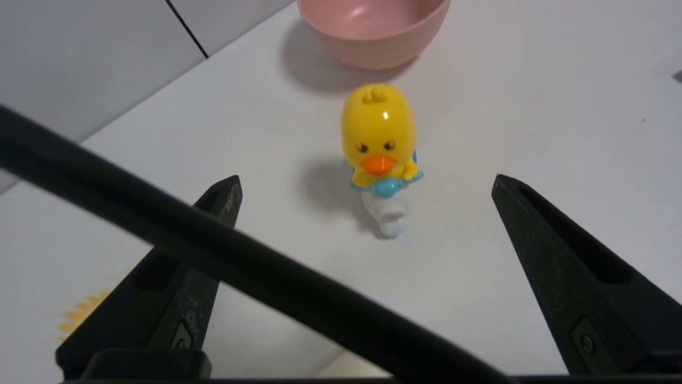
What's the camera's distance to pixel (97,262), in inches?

It's roughly 13.5 inches from the lens.

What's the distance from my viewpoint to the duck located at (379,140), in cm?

Maybe 20.8 centimeters.

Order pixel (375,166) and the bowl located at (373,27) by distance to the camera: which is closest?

Pixel (375,166) sits closer.

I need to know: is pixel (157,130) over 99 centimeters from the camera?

no

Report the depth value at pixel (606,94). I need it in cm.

Somewhere near 30.6 centimeters.

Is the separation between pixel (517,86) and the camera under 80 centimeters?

yes

